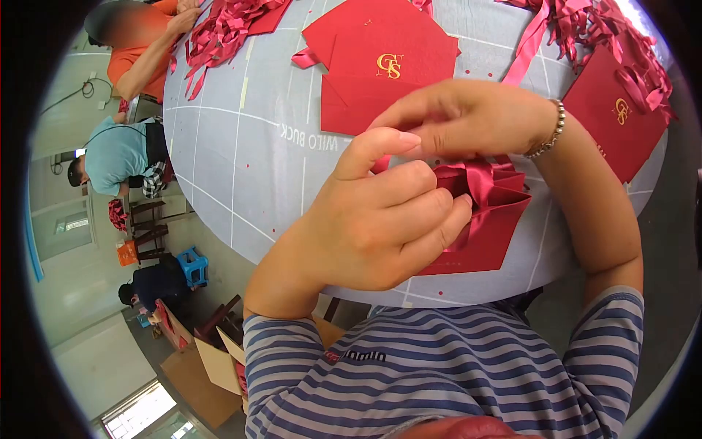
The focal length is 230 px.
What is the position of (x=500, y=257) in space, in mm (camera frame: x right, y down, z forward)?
(141, 41, 213)

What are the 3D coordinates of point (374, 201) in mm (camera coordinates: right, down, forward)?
(2, -9, 113)

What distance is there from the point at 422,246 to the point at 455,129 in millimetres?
75

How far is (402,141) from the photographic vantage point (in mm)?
109

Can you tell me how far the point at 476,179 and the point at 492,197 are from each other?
0.018m

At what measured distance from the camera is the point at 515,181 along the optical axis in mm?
139

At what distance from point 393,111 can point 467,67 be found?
0.131 metres

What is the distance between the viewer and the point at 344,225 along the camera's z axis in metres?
0.118

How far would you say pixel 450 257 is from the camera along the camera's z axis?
0.682 ft

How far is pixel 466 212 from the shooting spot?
13.5cm

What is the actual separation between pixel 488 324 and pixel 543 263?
10.3 centimetres

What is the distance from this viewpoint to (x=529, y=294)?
0.368m

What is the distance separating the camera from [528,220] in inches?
8.41

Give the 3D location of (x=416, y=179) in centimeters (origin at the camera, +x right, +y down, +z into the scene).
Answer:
(2.3, -2.1, 11.3)

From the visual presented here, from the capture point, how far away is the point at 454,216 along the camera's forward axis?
0.427 ft

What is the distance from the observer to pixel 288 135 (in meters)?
0.277
